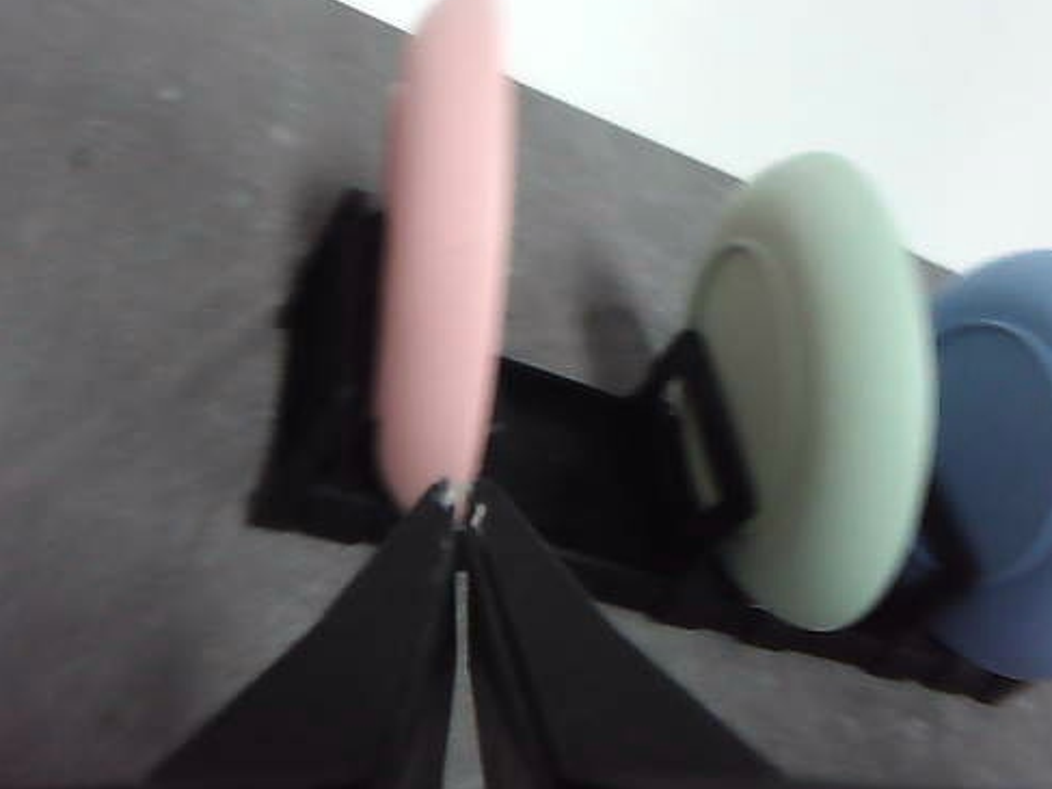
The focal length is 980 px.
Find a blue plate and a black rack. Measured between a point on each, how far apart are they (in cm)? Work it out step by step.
Blue plate: pixel (1033, 329), depth ≈ 43.4 cm
Black rack: pixel (590, 461), depth ≈ 48.4 cm
Gap across the image ≈ 20.0 cm
Depth gap = 48.4 − 43.4 = 5.0 cm
Distance = √(gap across the image² + depth gap²) = √(20.0² + 5.0²) = 20.6 cm
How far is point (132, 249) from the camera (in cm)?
44.2
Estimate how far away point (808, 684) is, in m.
0.458
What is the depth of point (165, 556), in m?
0.344
